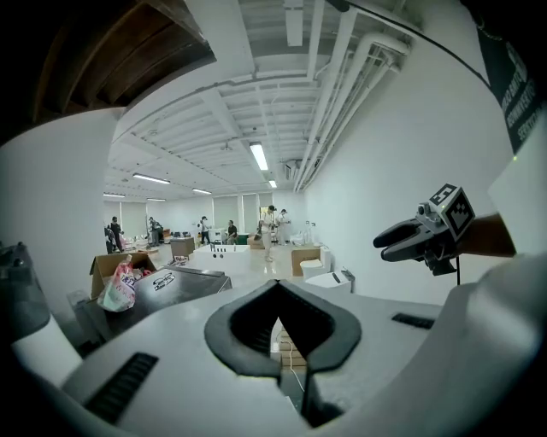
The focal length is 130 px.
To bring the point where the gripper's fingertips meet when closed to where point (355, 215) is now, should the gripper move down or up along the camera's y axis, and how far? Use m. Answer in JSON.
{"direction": "up", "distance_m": 0.084}

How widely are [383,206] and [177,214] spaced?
6049 mm

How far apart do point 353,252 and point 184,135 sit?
3385 mm

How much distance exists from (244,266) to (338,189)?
2.83 m

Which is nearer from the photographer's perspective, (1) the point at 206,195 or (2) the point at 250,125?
(2) the point at 250,125

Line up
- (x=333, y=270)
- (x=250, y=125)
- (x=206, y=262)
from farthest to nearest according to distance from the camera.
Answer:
(x=206, y=262)
(x=333, y=270)
(x=250, y=125)

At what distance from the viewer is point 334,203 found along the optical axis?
2380mm

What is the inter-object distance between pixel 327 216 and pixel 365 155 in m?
1.67

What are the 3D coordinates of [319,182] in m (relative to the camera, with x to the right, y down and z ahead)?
(1.165, -0.946, 3.273)

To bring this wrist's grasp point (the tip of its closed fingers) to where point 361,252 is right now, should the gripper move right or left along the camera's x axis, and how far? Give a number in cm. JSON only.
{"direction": "right", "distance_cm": 112.3}

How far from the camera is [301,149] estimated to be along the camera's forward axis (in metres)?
2.72

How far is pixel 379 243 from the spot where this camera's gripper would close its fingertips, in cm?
25.7

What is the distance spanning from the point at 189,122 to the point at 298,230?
163.66 inches

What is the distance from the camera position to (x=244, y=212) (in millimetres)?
4710

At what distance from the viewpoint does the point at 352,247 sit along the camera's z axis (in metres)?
1.73

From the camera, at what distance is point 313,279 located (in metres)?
1.88

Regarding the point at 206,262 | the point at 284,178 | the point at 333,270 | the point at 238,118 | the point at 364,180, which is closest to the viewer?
the point at 364,180

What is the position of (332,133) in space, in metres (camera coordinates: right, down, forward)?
(0.894, -1.312, 1.706)

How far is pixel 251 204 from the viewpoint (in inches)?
185.21

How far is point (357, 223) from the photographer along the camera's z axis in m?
1.59

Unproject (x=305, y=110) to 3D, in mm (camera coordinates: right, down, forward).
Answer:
(428, -1526, 1500)

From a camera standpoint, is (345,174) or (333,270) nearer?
(345,174)

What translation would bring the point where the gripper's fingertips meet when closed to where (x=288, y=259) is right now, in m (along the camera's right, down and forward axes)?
(0.404, 1.277, 3.828)

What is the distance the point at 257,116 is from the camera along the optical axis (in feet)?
5.34

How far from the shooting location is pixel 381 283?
3.400ft

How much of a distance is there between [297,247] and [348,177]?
194.0 cm
